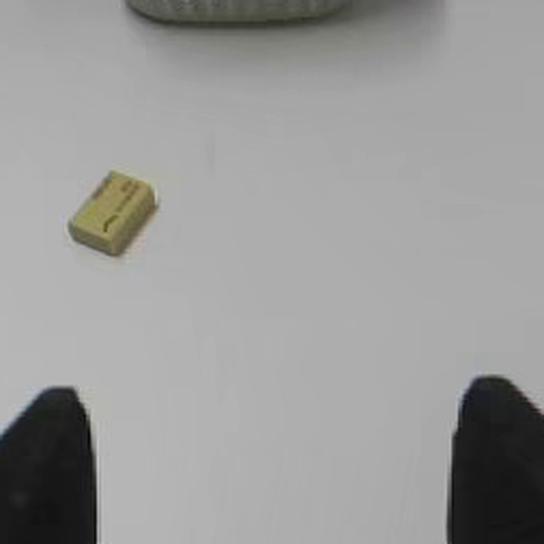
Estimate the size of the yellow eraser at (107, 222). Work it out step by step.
Real span ≈ 3.4 cm
Edges: (88, 247), (140, 181)
Apparent span = √((140 − 88)² + (247 − 181)²) = 84 px
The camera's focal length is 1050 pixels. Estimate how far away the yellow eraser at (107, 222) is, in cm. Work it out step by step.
Depth = focal length × real span / apparent span = 1050 × 3.4 / 84 = 42.5 cm
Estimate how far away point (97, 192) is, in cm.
41.9
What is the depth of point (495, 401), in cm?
11.2
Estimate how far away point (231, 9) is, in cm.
47.8
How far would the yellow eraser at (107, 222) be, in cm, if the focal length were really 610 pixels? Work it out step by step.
Depth = focal length × real span / apparent span = 610 × 3.4 / 84 = 24.7 cm
